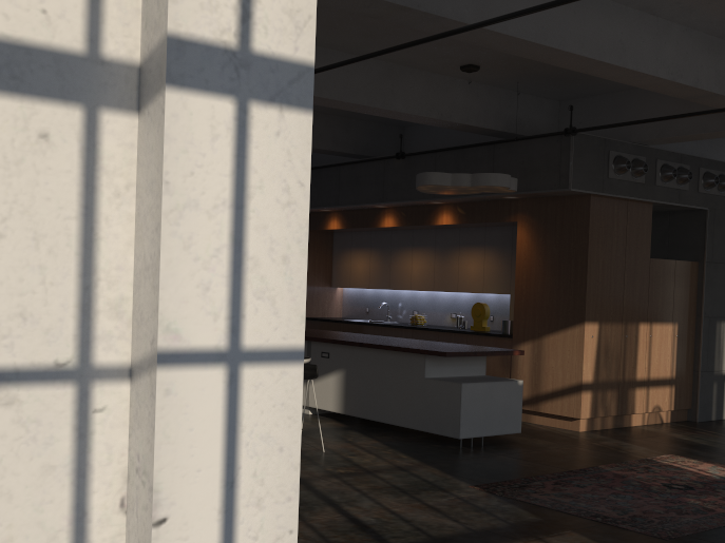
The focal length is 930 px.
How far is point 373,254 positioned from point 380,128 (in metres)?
1.98

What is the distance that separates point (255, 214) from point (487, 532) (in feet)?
14.3

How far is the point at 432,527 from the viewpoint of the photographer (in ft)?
20.1

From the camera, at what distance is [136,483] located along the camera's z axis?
2.13 m

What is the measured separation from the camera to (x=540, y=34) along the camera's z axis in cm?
721

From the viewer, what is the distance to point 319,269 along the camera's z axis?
15148mm

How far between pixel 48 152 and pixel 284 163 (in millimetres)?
552

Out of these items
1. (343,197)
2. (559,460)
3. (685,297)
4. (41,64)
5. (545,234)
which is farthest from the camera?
(343,197)

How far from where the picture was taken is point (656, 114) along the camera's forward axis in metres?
10.7

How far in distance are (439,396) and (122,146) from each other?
754 cm

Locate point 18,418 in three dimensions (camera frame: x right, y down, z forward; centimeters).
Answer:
(-75, 32, 201)

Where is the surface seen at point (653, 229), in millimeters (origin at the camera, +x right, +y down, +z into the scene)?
(3877, -557, 12593)

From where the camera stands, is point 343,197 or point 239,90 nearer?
point 239,90

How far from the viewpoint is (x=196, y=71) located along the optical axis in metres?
2.13

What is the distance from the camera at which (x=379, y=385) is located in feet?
33.3

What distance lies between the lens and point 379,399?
10145mm

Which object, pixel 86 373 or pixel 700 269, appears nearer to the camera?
pixel 86 373

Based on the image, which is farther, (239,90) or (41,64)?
(239,90)

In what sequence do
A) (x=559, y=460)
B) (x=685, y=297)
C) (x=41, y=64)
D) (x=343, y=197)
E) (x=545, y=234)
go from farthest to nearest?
(x=343, y=197), (x=685, y=297), (x=545, y=234), (x=559, y=460), (x=41, y=64)

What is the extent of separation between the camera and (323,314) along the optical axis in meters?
15.2

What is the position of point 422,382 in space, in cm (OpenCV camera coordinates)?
(62, 114, 962)

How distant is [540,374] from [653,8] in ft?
15.3

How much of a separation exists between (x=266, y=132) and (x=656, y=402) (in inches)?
404
